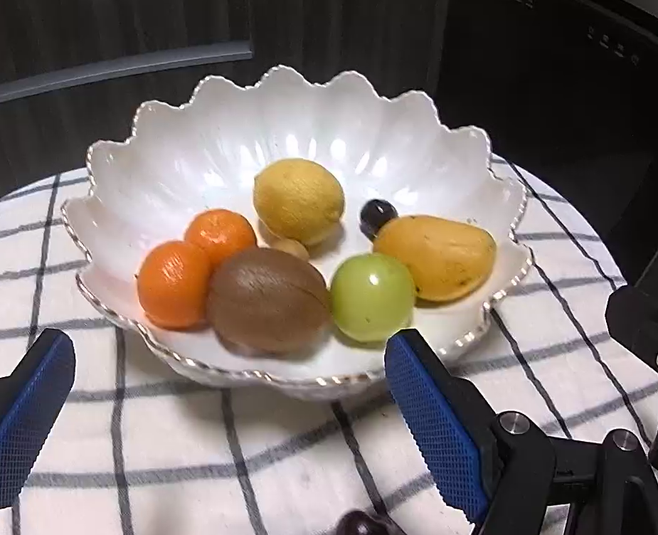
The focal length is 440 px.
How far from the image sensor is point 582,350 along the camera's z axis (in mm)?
266

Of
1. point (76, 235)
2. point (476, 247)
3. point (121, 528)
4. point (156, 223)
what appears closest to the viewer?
point (121, 528)

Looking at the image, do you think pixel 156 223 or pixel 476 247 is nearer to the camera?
pixel 476 247

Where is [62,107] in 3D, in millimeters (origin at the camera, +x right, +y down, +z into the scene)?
(-495, -299, 675)

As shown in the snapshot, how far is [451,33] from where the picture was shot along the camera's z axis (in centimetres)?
78.2

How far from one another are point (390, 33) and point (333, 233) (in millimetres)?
681

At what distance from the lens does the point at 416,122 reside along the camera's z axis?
336 millimetres

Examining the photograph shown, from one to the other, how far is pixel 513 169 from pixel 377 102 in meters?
0.162

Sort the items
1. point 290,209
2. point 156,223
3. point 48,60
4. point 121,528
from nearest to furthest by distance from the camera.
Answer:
point 121,528
point 290,209
point 156,223
point 48,60

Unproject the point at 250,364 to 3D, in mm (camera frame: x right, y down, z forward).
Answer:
(-40, 51, 224)

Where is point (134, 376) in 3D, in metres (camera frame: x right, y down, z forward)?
(-0.108, 0.066, 0.229)

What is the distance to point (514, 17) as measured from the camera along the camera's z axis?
0.601m

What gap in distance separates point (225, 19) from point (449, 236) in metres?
0.654

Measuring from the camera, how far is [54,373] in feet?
0.279

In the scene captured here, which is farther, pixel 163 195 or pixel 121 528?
pixel 163 195

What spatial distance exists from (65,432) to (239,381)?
0.114 metres

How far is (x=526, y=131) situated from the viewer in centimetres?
68.0

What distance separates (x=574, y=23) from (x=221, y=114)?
52.7 centimetres

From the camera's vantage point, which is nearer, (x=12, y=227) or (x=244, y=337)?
(x=244, y=337)

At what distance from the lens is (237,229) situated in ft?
0.844

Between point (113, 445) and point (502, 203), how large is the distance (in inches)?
10.74

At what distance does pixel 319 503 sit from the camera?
0.196m

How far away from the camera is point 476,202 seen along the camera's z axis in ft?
0.972
